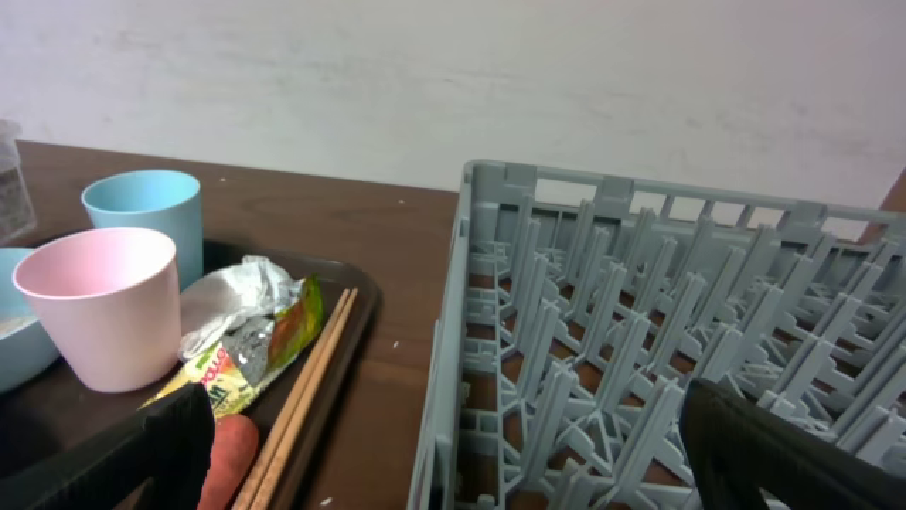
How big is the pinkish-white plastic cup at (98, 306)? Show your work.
Actual size ≈ 10.0 cm
Endpoints: (90, 231), (108, 392)
Size in pixels = √((108 − 90)² + (392 − 231)²) = 162 px
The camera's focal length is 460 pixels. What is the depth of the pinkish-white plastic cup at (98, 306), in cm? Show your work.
Depth = focal length × actual size / size in pixels = 460 × 10.0 / 162 = 28.4 cm
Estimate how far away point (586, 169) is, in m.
0.590
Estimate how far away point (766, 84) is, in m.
0.528
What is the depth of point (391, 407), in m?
0.301
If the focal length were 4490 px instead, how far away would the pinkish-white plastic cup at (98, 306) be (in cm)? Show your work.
Depth = focal length × actual size / size in pixels = 4490 × 10.0 / 162 = 277.2 cm
